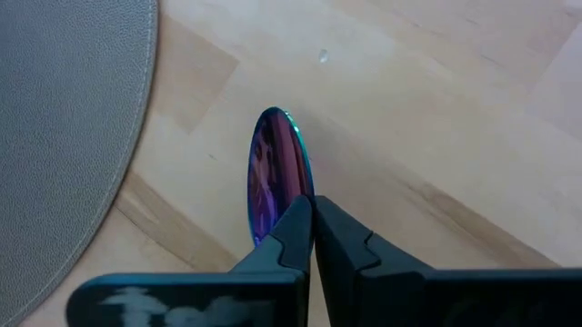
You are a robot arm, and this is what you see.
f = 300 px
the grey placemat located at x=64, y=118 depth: 15.7 cm.
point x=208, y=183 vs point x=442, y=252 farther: Point x=208, y=183.
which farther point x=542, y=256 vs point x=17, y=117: Point x=17, y=117.
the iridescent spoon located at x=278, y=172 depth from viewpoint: 11.9 cm.
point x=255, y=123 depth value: 13.6 cm.
